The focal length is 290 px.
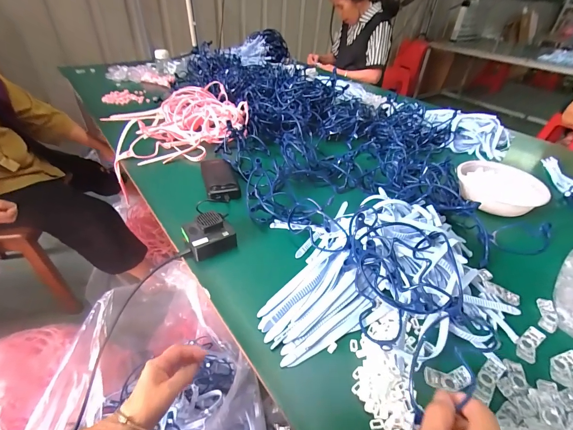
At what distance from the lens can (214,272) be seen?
19.24 inches

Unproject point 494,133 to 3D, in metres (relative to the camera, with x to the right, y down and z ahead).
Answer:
(0.680, -0.266, 0.953)

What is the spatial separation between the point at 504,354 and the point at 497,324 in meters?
0.043

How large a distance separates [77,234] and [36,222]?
123mm

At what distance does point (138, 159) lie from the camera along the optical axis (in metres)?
0.780

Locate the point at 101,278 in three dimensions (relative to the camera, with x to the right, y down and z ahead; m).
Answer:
(-0.831, 0.285, 1.308)

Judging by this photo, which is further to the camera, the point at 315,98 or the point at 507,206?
the point at 315,98

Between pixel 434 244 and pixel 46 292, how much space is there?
1653 mm

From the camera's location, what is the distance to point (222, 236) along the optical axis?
1.672 ft

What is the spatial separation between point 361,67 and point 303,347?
6.145 feet

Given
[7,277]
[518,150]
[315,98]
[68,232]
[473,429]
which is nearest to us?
[473,429]

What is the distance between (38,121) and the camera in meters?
1.115

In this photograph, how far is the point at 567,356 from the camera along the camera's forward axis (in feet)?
1.300

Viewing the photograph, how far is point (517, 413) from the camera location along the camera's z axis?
1.105ft

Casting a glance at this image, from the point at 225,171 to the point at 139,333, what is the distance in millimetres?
710

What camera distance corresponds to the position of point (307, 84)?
3.079 ft

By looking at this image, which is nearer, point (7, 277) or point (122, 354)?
point (122, 354)

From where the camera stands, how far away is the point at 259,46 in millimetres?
1961

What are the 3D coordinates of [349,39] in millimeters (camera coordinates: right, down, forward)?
(406, -1122, 1862)

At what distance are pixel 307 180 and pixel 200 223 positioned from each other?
308 millimetres

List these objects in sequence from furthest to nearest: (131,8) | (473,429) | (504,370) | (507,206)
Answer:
1. (131,8)
2. (507,206)
3. (504,370)
4. (473,429)

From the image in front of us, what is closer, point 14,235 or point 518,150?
point 14,235

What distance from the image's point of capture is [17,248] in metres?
0.974
